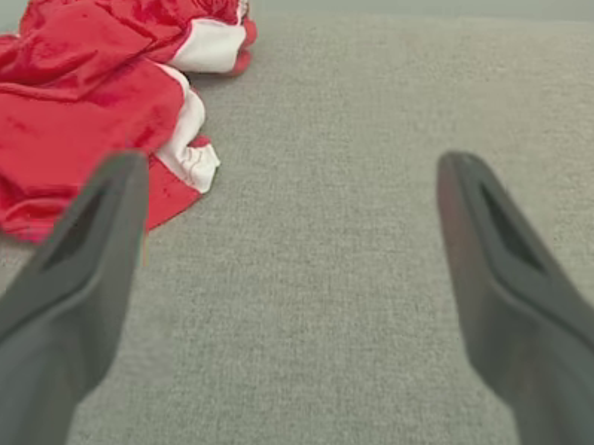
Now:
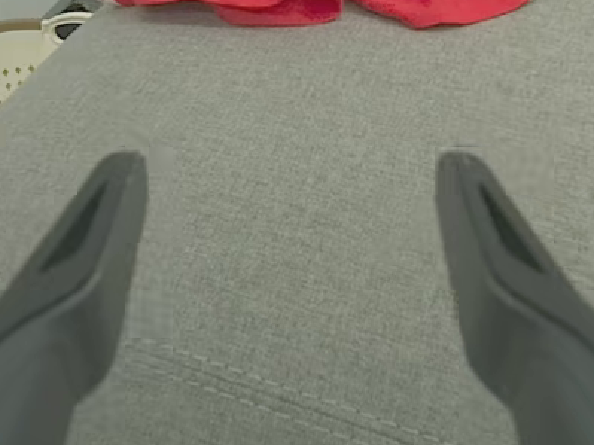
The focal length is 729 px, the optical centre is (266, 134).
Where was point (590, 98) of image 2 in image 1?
[261, 314]
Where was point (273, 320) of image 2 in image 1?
out of view
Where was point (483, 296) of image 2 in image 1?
on the gripper
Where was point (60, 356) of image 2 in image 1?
on the gripper
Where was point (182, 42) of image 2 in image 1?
out of view
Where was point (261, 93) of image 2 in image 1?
out of view
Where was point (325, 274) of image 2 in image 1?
out of view
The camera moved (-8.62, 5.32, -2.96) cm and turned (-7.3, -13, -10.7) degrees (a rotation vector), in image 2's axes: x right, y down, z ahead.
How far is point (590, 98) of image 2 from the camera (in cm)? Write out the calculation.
Same point in image 1: (261, 314)
Lens distortion: small
Without the rotation = (261, 314) rotated by (7.3, 13, 10.7) degrees = (401, 232)
Shift in x = 401 - 590 = -189 px
Pixels from centre = 401 - 266 = 135 px
Depth = (focal length · move right - pixels from centre · move ahead) / shift = (729 · (-8.62) - 135 · (-2.96)) / (-189) = (-6283.98 - (-399.6)) / (-189) = -5884.38 / (-189) = 31.1 cm
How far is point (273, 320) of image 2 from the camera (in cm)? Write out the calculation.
Same point in image 1: out of view, so can't triangulate
Depth ≈ 24.8 cm
